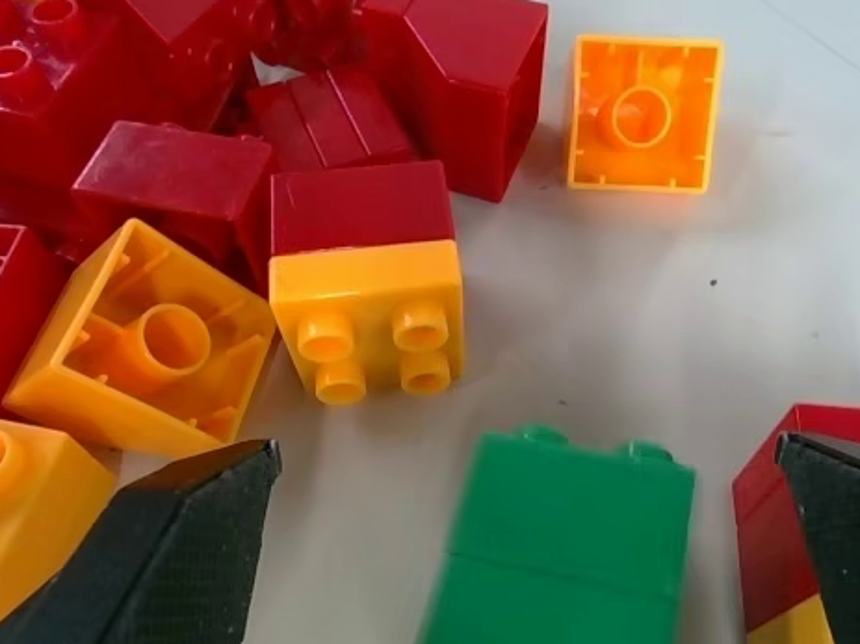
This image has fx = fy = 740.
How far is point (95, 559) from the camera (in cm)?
6.6
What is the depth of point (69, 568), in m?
0.066
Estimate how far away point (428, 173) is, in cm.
13.5
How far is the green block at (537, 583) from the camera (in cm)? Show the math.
Physical span: about 3.4 cm
Edge pixels: (446, 561), (677, 619)
Span in the image = sqrt((677 - 446)^2 + (619 - 561)^2) = 238 px
Depth = focal length * physical span / span in the image = 740 * 3.4 / 238 = 10.6 cm
